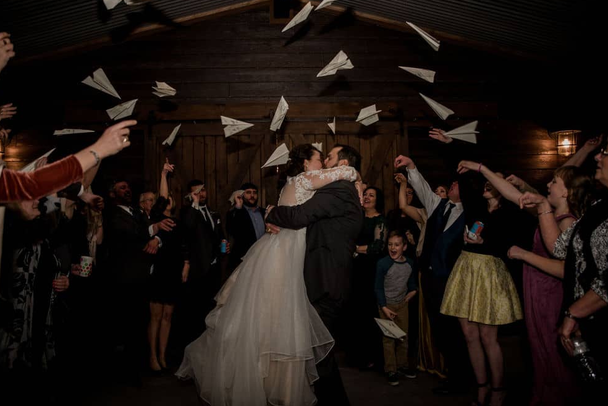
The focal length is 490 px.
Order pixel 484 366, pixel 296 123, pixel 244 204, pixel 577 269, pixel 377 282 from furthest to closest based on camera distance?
1. pixel 296 123
2. pixel 244 204
3. pixel 377 282
4. pixel 484 366
5. pixel 577 269

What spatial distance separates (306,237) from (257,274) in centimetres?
39

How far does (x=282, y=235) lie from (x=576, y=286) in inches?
63.9

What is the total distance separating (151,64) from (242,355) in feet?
18.1

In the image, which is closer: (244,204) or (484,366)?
(484,366)

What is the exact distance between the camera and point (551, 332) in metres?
2.93

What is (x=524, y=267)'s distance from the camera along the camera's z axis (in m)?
3.09

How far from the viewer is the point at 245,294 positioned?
114 inches

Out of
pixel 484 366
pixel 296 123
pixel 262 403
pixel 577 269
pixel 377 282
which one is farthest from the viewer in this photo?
pixel 296 123

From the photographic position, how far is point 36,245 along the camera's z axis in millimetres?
3584

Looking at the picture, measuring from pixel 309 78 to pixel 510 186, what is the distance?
4.63 m

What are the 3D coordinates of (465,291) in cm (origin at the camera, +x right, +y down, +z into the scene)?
(115, 63, 352)

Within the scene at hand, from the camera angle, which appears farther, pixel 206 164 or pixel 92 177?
pixel 206 164

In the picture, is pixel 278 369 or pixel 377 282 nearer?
pixel 278 369

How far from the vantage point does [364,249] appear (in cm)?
461

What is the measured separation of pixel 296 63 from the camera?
23.5 ft

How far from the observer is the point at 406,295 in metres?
4.47

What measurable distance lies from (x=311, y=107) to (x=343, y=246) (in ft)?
14.2

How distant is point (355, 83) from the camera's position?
7197mm

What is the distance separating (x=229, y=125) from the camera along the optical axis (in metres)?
6.60

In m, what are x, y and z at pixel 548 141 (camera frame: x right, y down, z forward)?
(3.69, -0.92, 7.45)

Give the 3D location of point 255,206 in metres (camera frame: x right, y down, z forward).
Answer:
(-0.58, 0.04, 5.92)

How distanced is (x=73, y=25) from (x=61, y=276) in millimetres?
3959
